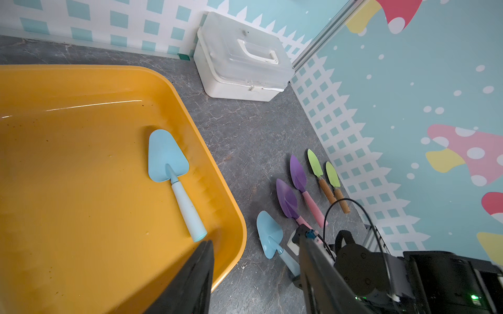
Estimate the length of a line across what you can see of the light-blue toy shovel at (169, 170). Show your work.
True span ≈ 17.1 cm
Edges: (149, 137), (202, 222)
Span in the image = sqrt((202 - 149)^2 + (222 - 137)^2) = 100 px
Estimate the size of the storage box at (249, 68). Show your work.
True span ≈ 27.3 cm
Edges: (196, 47), (287, 83)
Span in the image = sqrt((287 - 196)^2 + (83 - 47)^2) = 98 px
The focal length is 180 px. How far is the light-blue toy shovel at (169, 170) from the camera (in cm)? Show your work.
Distance = focal length * true span / span in the image = 180 * 17.1 / 100 = 30.8 cm
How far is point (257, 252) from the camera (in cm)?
37.8
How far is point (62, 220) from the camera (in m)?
0.230
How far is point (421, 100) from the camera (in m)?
0.557
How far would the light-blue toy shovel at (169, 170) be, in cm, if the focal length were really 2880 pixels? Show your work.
Distance = focal length * true span / span in the image = 2880 * 17.1 / 100 = 492.5 cm
